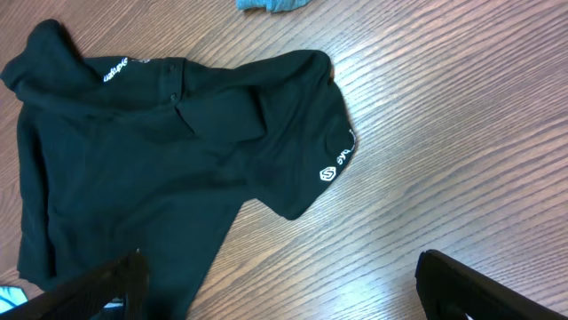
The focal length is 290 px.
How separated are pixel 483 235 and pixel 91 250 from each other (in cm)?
53.4

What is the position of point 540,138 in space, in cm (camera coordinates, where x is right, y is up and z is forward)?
(25.9, 2.0, 28.4)

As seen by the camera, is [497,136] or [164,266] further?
[164,266]

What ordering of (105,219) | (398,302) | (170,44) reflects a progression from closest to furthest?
(398,302) → (170,44) → (105,219)

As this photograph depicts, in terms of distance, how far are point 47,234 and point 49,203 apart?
0.177 ft

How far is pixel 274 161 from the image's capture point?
0.341 meters

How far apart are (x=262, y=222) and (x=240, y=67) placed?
0.194 meters

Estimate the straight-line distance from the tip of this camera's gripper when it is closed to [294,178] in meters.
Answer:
0.236

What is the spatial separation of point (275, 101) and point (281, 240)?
0.568ft

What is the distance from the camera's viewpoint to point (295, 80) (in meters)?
0.330

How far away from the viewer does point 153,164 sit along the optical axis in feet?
1.334

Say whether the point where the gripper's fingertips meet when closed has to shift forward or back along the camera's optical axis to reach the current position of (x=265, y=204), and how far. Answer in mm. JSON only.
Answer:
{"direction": "forward", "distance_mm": 244}

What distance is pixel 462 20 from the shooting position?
0.965 ft

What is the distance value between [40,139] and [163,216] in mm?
251

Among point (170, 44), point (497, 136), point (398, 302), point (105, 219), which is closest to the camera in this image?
point (497, 136)

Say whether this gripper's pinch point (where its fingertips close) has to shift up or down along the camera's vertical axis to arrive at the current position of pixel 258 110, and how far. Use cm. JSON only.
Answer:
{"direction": "up", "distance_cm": 9.1}

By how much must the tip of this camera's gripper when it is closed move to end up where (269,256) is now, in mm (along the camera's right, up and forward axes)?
(-15, -91, 278)

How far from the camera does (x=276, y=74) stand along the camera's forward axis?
31.7cm

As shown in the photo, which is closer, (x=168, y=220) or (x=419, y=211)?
(x=419, y=211)

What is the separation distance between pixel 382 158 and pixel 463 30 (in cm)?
15.4

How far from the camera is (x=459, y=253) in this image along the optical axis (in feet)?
1.024

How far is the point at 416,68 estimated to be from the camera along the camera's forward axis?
1.013ft

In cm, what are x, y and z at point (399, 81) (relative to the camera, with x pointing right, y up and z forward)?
(13.0, 8.5, 31.4)

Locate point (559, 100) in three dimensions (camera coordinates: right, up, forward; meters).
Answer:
(0.270, 0.057, 0.278)

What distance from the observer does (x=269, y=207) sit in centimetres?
34.0

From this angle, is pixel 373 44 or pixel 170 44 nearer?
pixel 373 44

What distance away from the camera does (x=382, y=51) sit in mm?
317
